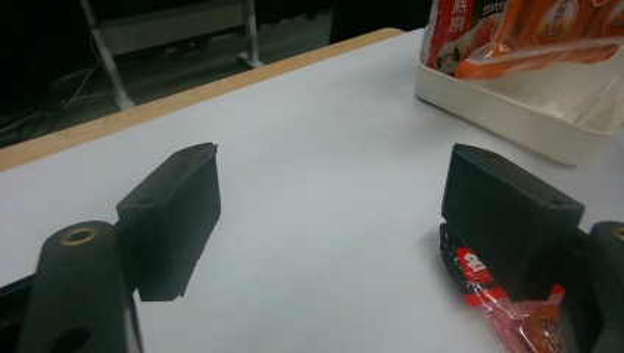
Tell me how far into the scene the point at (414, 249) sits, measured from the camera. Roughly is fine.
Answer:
27 centimetres
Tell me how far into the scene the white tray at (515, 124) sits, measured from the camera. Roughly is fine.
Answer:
35 centimetres
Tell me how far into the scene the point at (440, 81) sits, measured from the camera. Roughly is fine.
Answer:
40 centimetres
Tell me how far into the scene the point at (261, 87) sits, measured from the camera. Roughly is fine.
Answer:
46 centimetres
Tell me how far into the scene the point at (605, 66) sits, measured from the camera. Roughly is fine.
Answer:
38 centimetres
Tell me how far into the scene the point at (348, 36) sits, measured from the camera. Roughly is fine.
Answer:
152 centimetres
